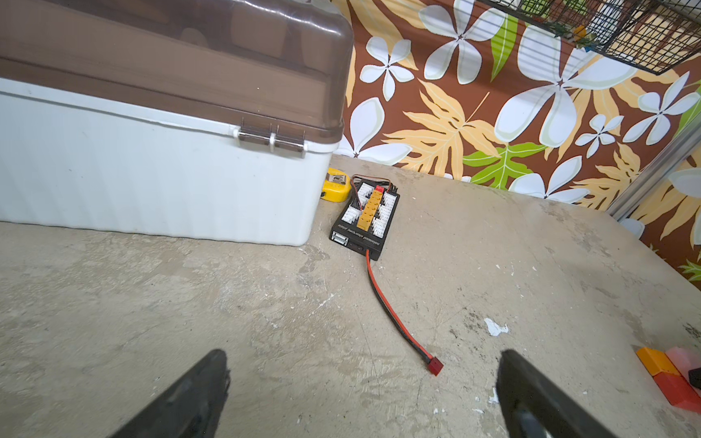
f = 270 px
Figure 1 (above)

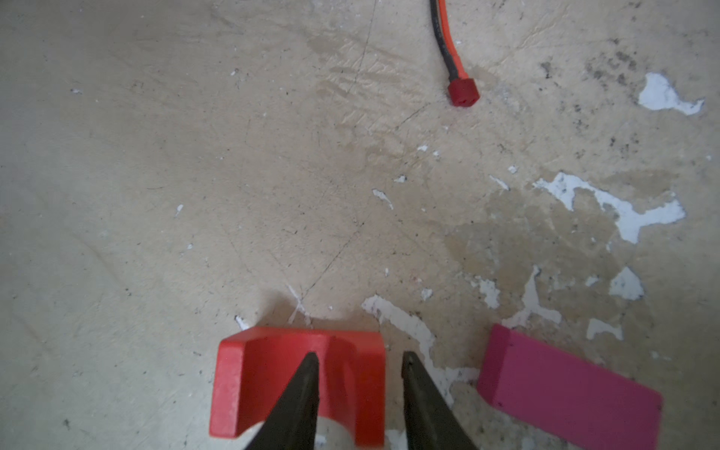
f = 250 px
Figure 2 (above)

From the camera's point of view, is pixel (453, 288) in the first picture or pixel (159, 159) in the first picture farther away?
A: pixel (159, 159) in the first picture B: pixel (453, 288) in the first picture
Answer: B
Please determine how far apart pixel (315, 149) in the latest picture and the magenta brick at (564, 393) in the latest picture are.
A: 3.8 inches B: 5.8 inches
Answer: B
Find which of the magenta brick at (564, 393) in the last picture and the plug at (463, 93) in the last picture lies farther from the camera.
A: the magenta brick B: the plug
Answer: B
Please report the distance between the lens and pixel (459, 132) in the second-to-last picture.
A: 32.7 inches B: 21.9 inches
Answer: B
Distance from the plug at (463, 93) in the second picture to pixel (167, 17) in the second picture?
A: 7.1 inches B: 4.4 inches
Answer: A
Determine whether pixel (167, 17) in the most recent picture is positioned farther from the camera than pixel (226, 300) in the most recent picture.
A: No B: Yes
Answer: B
